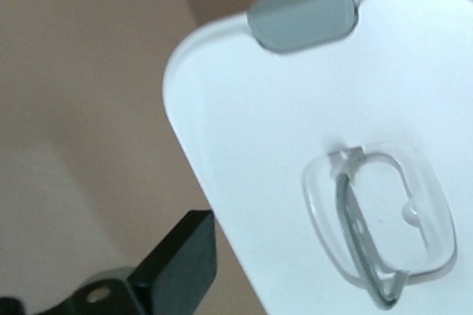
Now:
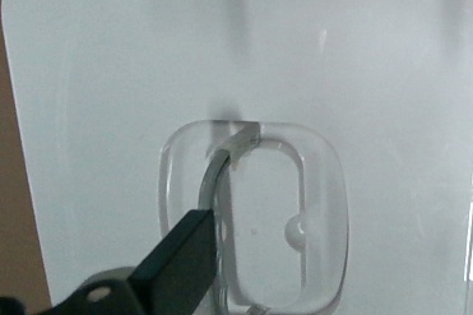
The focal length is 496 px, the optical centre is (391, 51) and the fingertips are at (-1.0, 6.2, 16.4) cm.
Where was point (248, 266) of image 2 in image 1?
[384, 246]
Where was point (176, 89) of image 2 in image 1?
[296, 140]
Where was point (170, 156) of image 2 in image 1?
[307, 186]
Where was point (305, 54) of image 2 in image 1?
[377, 92]
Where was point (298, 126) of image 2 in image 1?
[389, 141]
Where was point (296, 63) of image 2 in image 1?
[373, 99]
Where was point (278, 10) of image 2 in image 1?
[348, 68]
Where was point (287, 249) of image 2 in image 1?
[408, 227]
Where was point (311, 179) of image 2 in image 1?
[410, 174]
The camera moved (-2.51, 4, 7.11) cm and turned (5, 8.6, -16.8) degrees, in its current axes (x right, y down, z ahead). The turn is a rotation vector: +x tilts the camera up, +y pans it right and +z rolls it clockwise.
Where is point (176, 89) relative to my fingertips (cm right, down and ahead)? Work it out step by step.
In image 1: (296, 140)
Lens distortion: small
With the camera's turn undone = (296, 140) rotated by (-5, -8.6, 16.8) degrees = (184, 145)
Parallax in y = 145 - 89 = 56 px
Pixels from centre = 145 - 51 = 94 px
Depth = (focal length × move down - pixels from centre × move ahead) / parallax = (496 × 4 - 94 × 7.11) / 56 = (1984 - 668.34) / 56 = 1315.66 / 56 = 23.5 cm
Right of the camera = (x - centre x) × depth / focal length = (176 - 391) × 23.5 / 496 = -10.2 cm
Down from the camera = (y - centre y) × depth / focal length = (89 - 51) × 23.5 / 496 = 1.8 cm
Offset = (right, down, depth) - fingertips = (-10.2, 1.8, 23.5) - (-1.0, 6.2, 16.4) = (-9.2, -4.4, 7.1) cm
Between the fingers? no
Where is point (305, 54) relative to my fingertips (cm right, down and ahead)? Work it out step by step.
In image 1: (377, 92)
Lens distortion: small
With the camera's turn undone = (377, 92) rotated by (-5, -8.6, 16.8) degrees = (284, 120)
Parallax in y = 120 - 54 = 66 px
Pixels from centre = 120 - 51 = 69 px
Depth = (focal length × move down - pixels from centre × move ahead) / parallax = (496 × 4 - 69 × 7.11) / 66 = (1984 - 490.59) / 66 = 1493.41 / 66 = 22.6 cm
Right of the camera = (x - centre x) × depth / focal length = (305 - 391) × 22.6 / 496 = -3.9 cm
Down from the camera = (y - centre y) × depth / focal length = (54 - 51) × 22.6 / 496 = 0.1 cm
Offset = (right, down, depth) - fingertips = (-3.9, 0.1, 22.6) - (-1.0, 6.2, 16.4) = (-2.9, -6.1, 6.2) cm
Between the fingers? no
